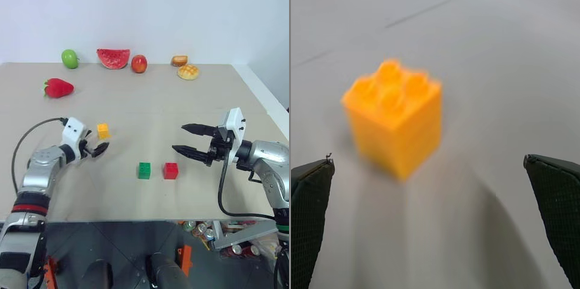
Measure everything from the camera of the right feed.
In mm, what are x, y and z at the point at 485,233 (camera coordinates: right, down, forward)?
(20, 37, 115)

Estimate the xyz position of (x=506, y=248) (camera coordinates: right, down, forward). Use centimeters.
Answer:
(2.8, 4.1, 11.1)

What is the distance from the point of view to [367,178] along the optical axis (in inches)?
5.18

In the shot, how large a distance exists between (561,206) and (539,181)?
0.61 inches

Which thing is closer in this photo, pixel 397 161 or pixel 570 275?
pixel 570 275

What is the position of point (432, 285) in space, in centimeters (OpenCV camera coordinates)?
(-0.1, 5.3, 10.2)

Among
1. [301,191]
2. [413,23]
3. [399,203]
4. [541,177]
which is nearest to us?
[301,191]

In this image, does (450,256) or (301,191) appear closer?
(301,191)

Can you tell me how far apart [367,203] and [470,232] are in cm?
4.7

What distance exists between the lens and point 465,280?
10.4 centimetres

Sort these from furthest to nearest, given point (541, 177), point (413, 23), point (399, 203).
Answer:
point (413, 23) > point (399, 203) > point (541, 177)

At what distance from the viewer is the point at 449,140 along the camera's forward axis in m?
0.145

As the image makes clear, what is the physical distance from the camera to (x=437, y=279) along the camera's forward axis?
104mm

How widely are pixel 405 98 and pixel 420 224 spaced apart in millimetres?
54

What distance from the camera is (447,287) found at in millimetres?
102

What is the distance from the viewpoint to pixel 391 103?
4.31 inches

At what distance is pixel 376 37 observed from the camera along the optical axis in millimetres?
218

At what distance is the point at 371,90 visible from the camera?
114mm

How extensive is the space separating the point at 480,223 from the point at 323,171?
0.068 meters

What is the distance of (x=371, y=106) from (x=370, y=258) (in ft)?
0.201

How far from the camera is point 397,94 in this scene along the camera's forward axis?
0.367 feet

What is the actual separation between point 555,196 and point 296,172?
0.077m
